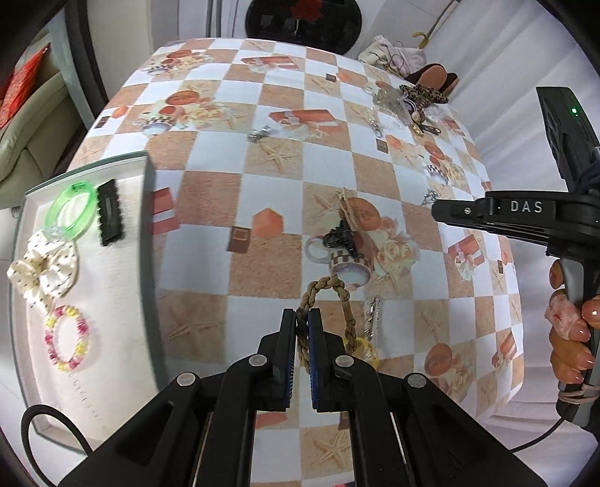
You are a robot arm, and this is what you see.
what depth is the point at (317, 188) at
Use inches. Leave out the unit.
10
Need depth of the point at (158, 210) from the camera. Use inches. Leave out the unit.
8
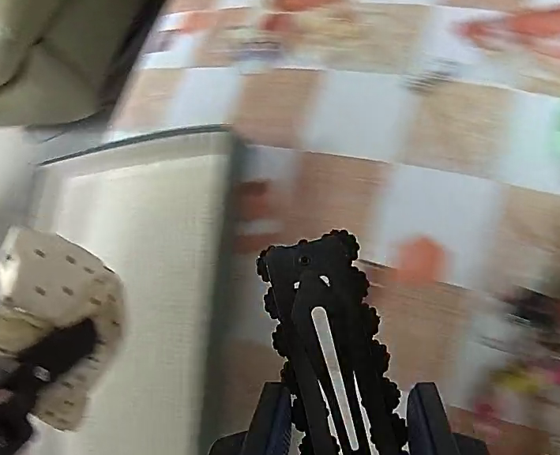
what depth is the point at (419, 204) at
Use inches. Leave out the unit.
11
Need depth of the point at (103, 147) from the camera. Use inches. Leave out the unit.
15
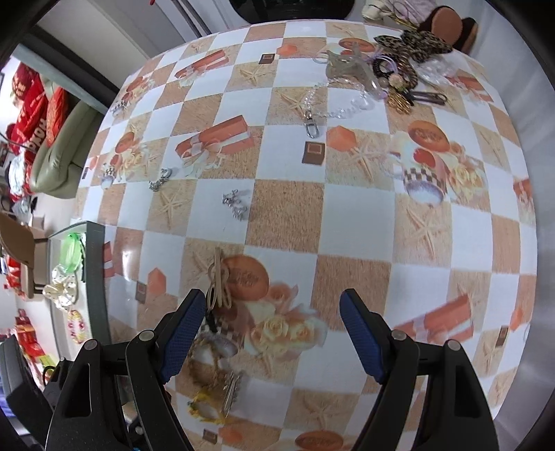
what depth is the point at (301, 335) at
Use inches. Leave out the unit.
7
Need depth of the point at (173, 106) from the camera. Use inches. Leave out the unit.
10
